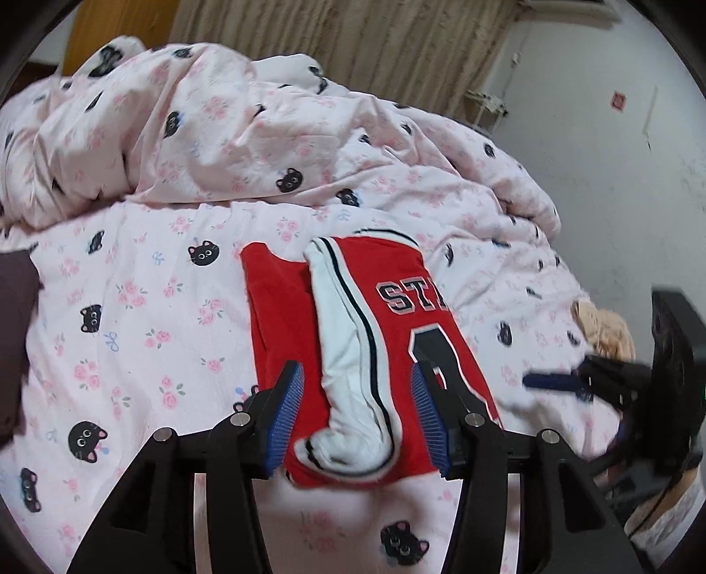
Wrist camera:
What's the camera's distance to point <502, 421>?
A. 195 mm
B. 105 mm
A
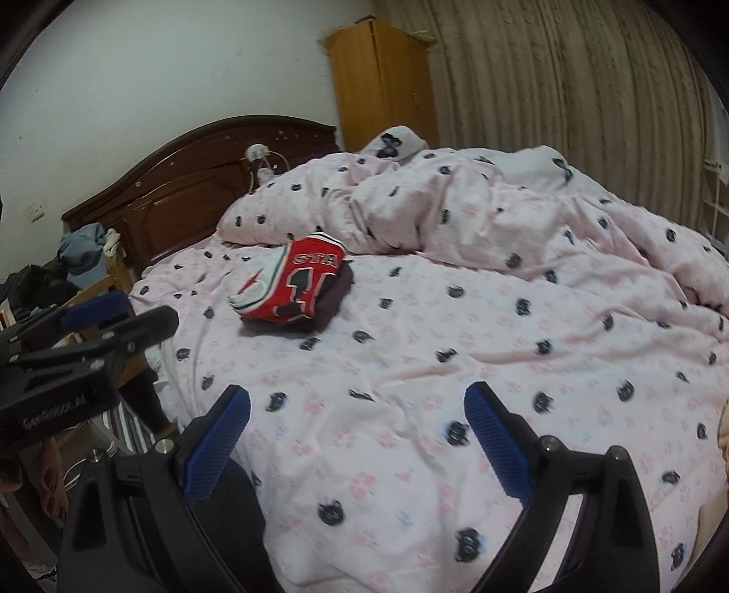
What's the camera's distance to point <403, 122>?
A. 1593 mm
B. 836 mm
A
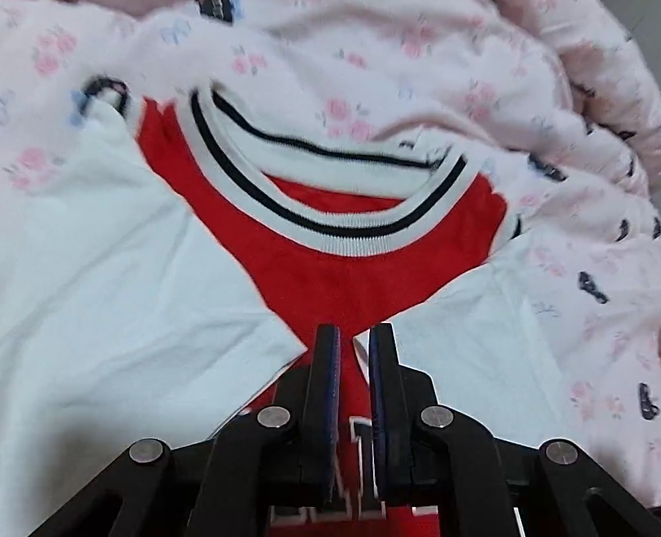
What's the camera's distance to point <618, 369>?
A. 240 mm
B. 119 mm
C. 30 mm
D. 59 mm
A
